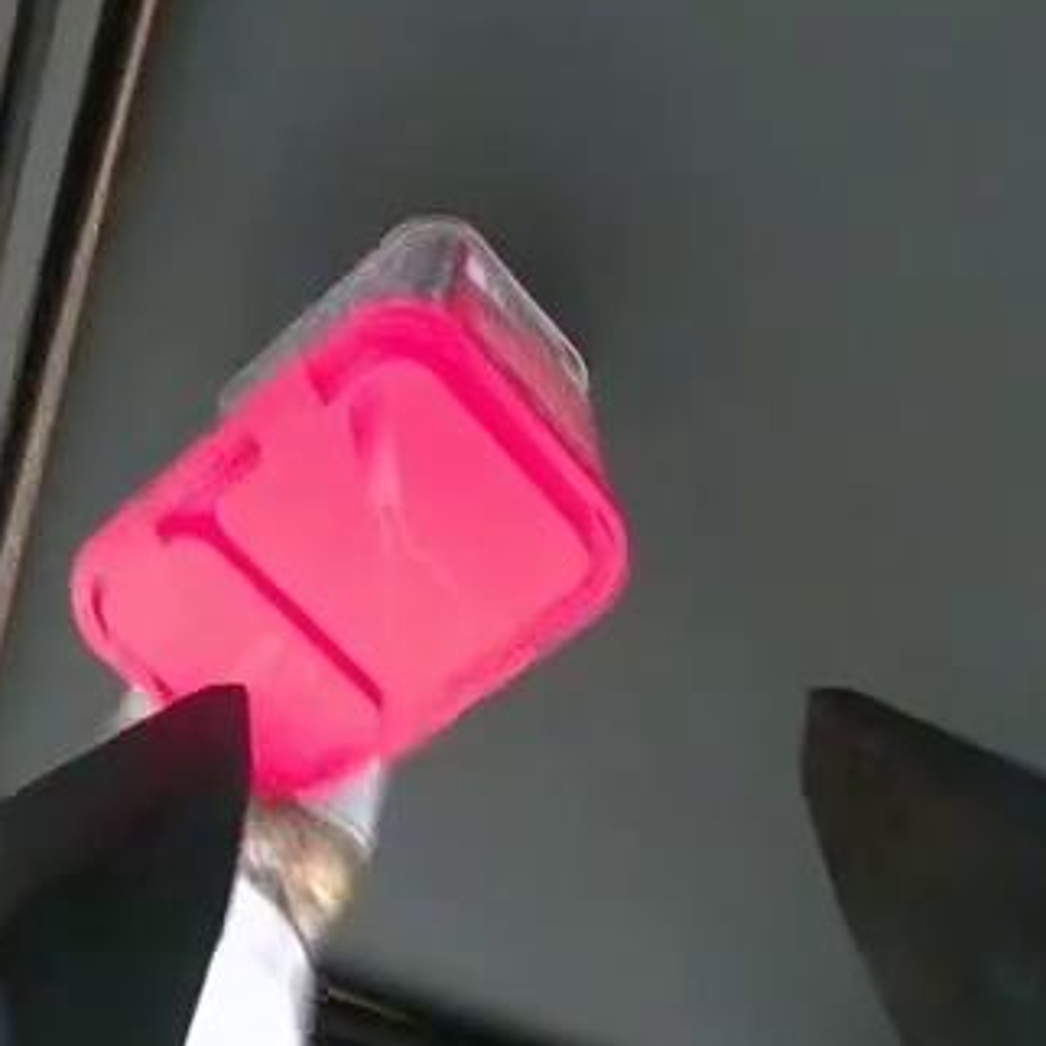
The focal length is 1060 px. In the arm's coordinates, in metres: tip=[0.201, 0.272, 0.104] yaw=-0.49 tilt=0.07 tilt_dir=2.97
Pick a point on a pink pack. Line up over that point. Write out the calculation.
Pink pack: at (352, 550)
Spot straight below the gripper: (535, 636)
Error right in the image ≈ -0.022 m
Error up in the image ≈ 0.012 m
Image right, in the arm's axes = (cos(yaw), sin(yaw)) = (cos(-0.49), sin(-0.49)) = (0.882, -0.471)
Image up, in the arm's axes = (-sin(yaw), cos(yaw)) = (0.471, 0.882)
Move = error right × image right + error up × image up = -0.022 × (0.882, -0.471) + 0.012 × (0.471, 0.882) = (-0.014, 0.021) m
New position = tip + move = (0.201, 0.272) + (-0.014, 0.021) = (0.187, 0.293) m
Length of the move = √((-0.014)² + 0.021²) = 0.025 m
Lined up before moving (within 0.02 m)? 0.025 ≥ 0.02, so no
